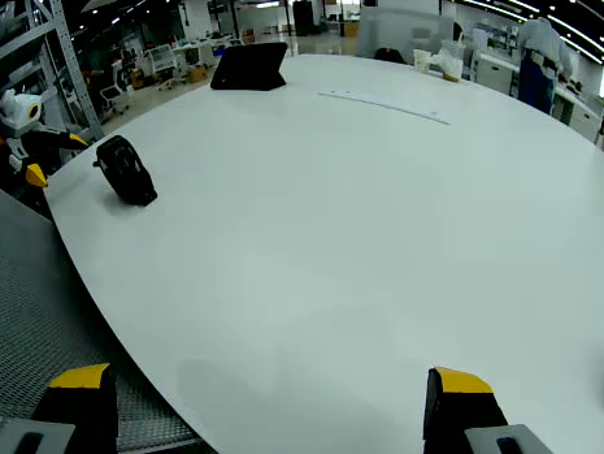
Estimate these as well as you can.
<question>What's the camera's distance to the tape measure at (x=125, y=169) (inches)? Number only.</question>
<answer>11.5</answer>
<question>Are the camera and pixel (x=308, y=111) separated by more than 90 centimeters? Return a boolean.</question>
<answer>false</answer>
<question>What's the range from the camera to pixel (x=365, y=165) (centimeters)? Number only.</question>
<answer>33.1</answer>
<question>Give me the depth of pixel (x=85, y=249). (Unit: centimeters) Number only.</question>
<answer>25.8</answer>
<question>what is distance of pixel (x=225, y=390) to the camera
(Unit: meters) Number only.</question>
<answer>0.157</answer>
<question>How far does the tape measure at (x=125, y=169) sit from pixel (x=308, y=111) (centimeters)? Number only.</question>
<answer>32.3</answer>
